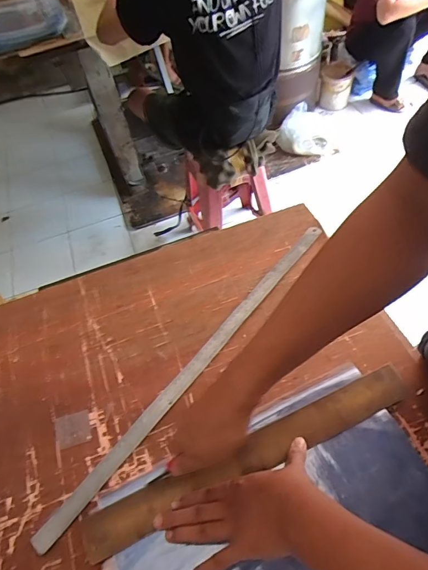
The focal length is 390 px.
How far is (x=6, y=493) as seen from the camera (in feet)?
1.664

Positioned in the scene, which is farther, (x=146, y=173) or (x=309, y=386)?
(x=146, y=173)

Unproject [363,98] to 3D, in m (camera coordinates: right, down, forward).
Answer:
(0.957, -1.193, 2.533)

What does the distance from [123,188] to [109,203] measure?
0.144 meters

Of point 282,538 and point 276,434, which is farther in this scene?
point 276,434

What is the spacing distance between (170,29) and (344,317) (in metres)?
1.059

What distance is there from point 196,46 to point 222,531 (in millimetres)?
1131

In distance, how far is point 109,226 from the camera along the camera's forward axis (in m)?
2.097

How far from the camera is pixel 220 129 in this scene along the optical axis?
125.2 centimetres

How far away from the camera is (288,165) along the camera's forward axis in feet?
7.262

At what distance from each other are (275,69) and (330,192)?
1.159 metres

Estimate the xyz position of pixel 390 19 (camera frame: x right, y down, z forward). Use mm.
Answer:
(896, -1351, 2016)

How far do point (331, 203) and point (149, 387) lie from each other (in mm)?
1930

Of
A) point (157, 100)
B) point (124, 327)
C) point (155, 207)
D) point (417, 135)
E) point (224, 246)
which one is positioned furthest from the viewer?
point (155, 207)

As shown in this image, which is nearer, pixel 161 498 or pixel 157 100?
pixel 161 498

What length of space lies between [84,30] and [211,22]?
671 millimetres

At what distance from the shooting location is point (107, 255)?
2.181 m

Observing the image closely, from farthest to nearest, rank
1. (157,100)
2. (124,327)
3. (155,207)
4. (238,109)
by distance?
(155,207), (157,100), (238,109), (124,327)

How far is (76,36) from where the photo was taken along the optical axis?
1.337 metres

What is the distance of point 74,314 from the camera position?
656 millimetres

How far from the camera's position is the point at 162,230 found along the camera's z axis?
6.580ft

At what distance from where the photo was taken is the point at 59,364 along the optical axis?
60.6 centimetres

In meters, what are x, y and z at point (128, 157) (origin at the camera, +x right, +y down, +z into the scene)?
(-0.432, -0.641, 1.988)
